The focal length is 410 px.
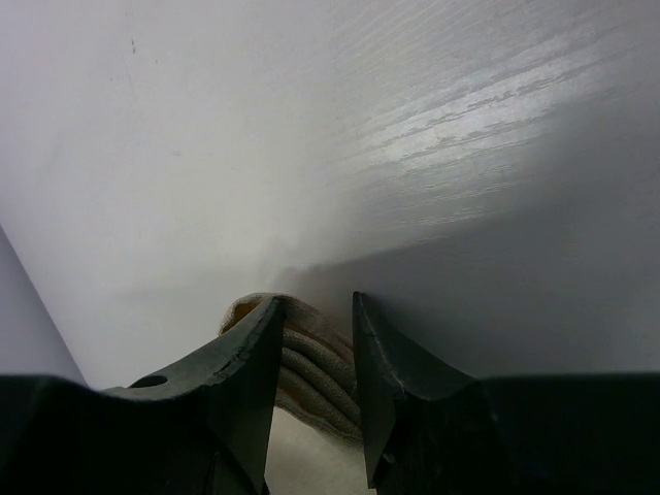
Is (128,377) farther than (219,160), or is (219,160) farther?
(128,377)

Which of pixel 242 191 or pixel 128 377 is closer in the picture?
pixel 242 191

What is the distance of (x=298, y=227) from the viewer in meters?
0.149

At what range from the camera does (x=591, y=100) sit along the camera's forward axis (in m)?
0.078

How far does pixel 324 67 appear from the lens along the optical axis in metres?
0.115

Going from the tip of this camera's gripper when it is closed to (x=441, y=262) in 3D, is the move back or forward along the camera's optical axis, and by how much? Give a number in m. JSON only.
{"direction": "back", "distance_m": 0.033}

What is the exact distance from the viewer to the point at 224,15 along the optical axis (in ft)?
0.431

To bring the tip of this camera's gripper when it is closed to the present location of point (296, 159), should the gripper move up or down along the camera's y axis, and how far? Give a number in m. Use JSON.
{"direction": "up", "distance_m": 0.050}

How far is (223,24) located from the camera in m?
0.133

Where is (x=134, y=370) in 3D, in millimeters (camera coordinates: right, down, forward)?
(-190, 116, 390)

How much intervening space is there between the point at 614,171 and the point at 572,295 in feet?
0.100

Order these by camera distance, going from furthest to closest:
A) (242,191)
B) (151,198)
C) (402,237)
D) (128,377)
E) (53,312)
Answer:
1. (53,312)
2. (128,377)
3. (151,198)
4. (242,191)
5. (402,237)

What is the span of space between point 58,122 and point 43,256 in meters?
0.251

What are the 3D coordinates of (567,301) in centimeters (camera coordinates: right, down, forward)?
(5.7, 1.2, 9.7)

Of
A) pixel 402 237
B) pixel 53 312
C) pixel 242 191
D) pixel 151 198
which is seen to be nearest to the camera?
pixel 402 237

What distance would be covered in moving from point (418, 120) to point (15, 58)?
0.955ft

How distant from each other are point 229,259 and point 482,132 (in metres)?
0.130

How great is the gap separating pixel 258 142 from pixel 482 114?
3.17 inches

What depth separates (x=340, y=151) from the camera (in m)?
0.123

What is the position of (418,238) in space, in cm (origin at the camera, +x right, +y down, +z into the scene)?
(2.5, -0.3, 11.8)

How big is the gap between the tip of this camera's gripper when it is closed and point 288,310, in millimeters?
12

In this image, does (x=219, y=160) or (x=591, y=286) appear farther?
(x=219, y=160)

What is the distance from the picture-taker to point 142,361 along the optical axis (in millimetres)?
355

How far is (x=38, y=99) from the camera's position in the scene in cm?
26.5

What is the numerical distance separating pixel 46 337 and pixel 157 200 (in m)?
0.571

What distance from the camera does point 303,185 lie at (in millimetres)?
139

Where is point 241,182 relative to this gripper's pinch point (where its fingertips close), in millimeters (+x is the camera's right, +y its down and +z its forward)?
(-30, -46, 11)
